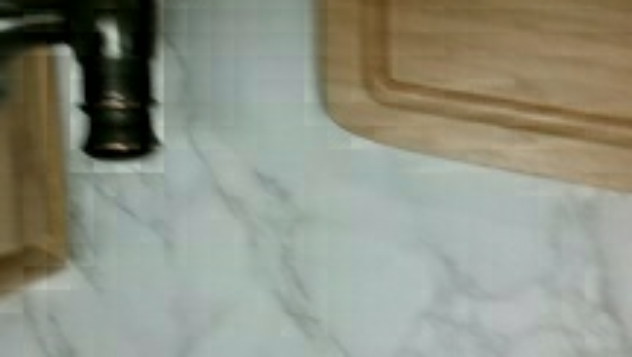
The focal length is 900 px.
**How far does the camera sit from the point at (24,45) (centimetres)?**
Around 26.3 centimetres.

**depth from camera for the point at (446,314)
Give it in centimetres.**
Around 35.0 centimetres.

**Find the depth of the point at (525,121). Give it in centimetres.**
Around 32.8 centimetres.

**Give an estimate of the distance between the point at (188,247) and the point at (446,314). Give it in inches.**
Around 4.0 inches.

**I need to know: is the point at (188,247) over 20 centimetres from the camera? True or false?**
True.

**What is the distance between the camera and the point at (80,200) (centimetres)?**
Around 35.8 centimetres.

